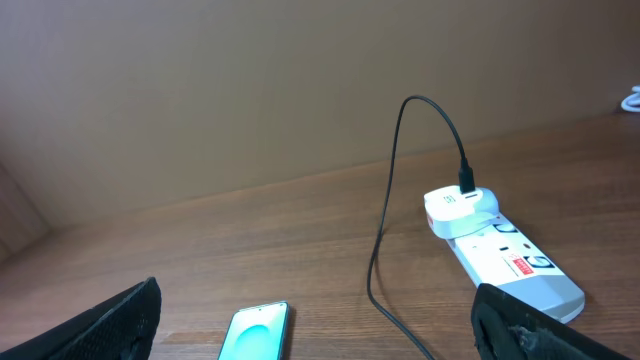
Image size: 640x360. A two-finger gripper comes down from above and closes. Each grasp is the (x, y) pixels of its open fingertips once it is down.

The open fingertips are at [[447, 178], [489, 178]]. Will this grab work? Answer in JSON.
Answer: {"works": true}

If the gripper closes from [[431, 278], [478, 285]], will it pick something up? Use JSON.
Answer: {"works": false, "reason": "finger_hits_object"}

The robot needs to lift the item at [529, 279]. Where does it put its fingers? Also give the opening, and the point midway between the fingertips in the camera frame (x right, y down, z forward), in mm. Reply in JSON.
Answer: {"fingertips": [[450, 184], [481, 173]], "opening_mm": 34, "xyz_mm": [156, 0, 339]}

